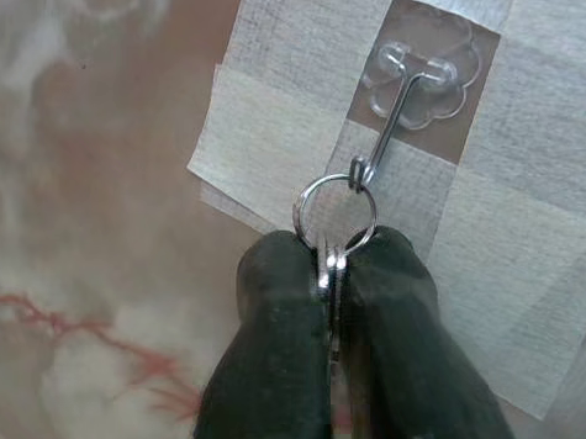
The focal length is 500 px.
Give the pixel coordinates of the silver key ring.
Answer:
[333,211]

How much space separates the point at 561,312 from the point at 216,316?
0.080m

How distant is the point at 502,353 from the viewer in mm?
98

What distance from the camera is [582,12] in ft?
0.267

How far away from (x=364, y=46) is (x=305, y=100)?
16mm

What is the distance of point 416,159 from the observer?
0.321 feet

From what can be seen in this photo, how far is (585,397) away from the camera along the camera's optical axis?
0.307ft

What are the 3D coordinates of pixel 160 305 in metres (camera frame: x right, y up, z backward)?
(-0.037, -0.024, -0.138)

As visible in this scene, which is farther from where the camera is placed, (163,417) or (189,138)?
(163,417)

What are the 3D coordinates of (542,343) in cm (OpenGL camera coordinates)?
(4.8, -2.4, -9.5)

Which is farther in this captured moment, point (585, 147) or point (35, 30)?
point (35, 30)

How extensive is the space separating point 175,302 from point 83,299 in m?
0.036

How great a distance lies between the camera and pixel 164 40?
117 mm

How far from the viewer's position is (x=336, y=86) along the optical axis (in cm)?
10.2

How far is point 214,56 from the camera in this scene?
4.42 inches

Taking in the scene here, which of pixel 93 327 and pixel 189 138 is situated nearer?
pixel 189 138

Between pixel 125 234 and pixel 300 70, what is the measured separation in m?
0.067

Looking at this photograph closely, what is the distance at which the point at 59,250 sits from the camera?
0.151m
